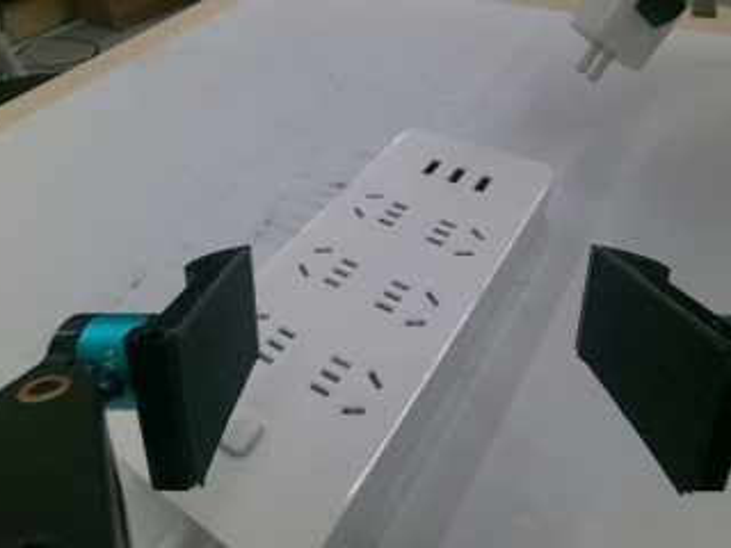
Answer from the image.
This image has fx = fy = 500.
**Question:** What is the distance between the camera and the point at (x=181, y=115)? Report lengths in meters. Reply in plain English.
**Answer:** About 0.364 m.

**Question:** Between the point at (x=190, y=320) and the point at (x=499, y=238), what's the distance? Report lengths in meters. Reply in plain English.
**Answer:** Somewhere around 0.165 m.

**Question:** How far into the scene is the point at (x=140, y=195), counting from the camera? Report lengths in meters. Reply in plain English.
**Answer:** About 0.303 m.

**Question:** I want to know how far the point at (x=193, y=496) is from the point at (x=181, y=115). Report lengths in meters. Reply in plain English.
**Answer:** approx 0.294 m

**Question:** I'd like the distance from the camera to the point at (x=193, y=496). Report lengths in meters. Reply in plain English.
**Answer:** Around 0.150 m.

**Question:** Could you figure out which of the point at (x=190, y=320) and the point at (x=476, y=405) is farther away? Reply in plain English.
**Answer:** Looks like the point at (x=476, y=405).

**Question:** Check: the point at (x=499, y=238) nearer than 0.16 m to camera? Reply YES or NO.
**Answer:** NO.

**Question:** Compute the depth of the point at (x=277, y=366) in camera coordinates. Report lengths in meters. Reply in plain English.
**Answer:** Depth: 0.179 m.

